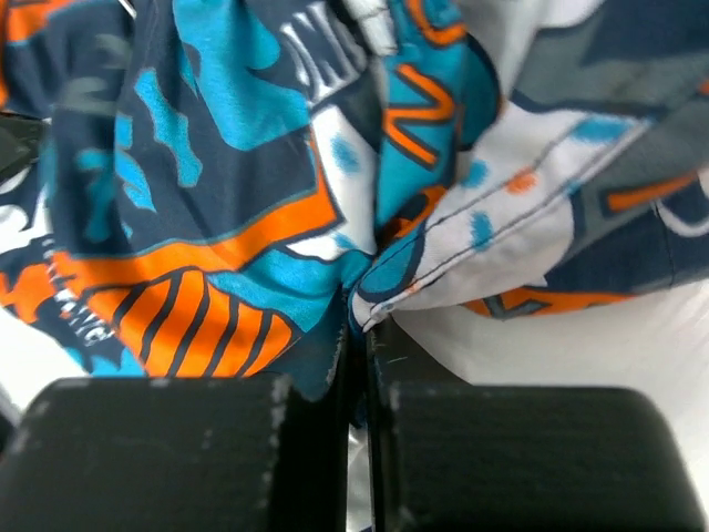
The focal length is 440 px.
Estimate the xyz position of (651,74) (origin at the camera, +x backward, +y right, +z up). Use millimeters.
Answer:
(-105, 72, 47)

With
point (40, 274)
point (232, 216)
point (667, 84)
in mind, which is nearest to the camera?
point (667, 84)

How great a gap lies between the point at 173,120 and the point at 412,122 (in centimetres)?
8.8

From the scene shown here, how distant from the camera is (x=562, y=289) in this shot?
0.449ft

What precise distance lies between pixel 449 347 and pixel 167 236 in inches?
4.52

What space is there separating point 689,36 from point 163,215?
0.551ft

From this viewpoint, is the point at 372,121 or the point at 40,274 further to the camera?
the point at 40,274

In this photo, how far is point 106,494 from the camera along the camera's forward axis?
30 mm

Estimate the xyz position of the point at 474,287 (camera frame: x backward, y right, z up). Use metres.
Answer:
(-0.124, 0.033, -0.007)

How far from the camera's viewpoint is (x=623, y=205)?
0.12 metres

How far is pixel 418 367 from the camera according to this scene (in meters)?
0.08

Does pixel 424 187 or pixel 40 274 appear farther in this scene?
pixel 40 274

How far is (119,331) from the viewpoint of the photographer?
7.33 inches

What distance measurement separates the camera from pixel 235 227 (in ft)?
0.48

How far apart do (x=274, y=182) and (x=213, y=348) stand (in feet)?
0.24

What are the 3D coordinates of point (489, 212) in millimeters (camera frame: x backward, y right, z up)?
(-114, 34, 14)

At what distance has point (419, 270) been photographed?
0.12m

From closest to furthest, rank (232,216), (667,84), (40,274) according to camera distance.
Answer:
1. (667,84)
2. (232,216)
3. (40,274)

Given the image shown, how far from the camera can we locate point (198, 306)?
17.1 centimetres

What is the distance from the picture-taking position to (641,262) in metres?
0.13

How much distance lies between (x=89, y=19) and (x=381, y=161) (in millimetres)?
134
